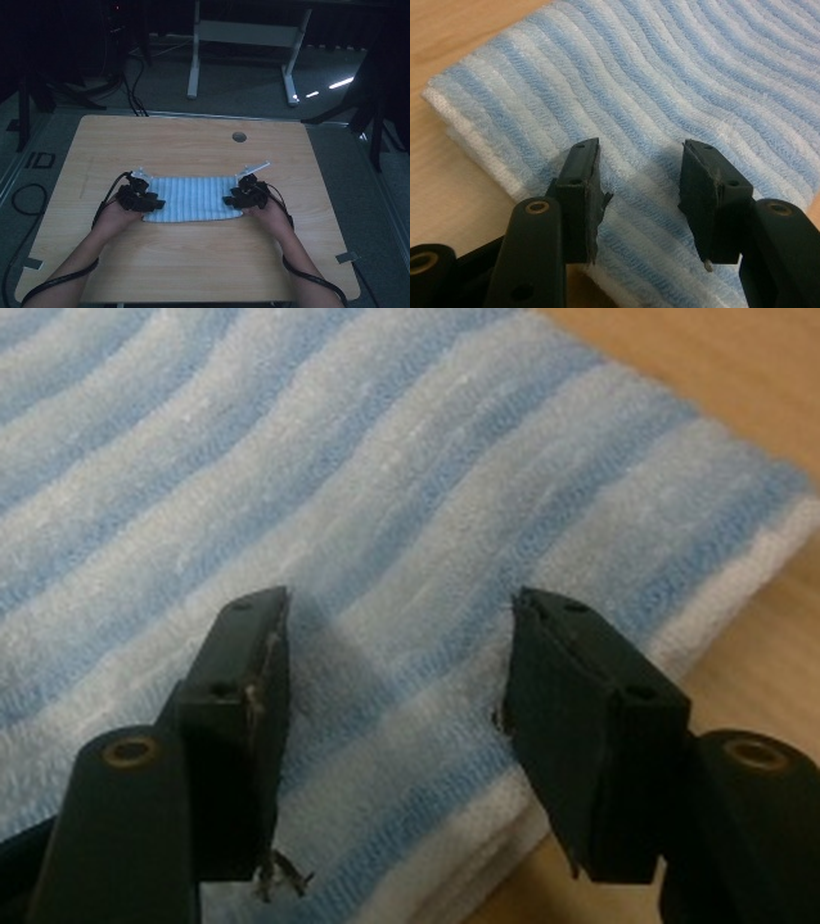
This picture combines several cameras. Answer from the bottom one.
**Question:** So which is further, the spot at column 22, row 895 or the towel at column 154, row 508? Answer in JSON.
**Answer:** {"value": "towel at column 154, row 508"}

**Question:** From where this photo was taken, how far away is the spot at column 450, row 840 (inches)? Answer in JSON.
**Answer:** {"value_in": 3.5}

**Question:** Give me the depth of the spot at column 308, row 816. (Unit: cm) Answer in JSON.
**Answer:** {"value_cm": 9.1}

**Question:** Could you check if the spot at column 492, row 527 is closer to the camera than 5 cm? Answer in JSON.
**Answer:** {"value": false}

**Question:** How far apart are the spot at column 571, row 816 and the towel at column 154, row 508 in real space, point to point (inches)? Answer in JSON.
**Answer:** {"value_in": 3.5}

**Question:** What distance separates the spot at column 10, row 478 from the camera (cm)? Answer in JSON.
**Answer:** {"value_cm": 12.1}

